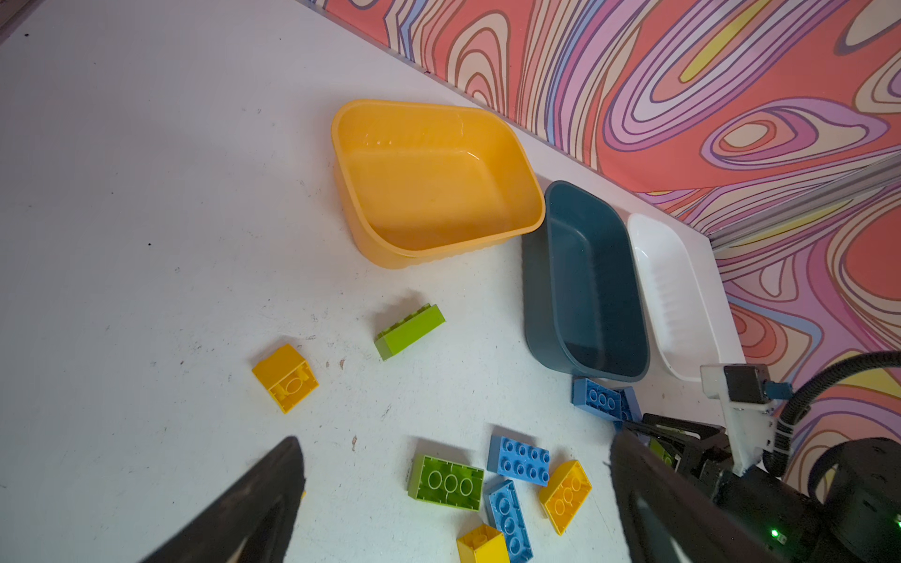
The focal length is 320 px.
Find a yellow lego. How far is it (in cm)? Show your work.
Pixel: (283, 372)
Endpoints: (270, 355), (303, 398)
Apparent size = sqrt((303 - 270)^2 + (398 - 355)^2) = 54 px
True size ≈ 4.2 cm
Depth = focal length * true size / apparent size = 320 * 4.2 / 54 = 24.9 cm
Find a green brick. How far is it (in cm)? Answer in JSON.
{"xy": [442, 479], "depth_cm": 28.0}
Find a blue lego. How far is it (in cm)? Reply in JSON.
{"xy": [517, 460], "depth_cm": 32.1}
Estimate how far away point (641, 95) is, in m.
0.527
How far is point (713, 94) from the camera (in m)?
0.518
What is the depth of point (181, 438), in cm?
22.3
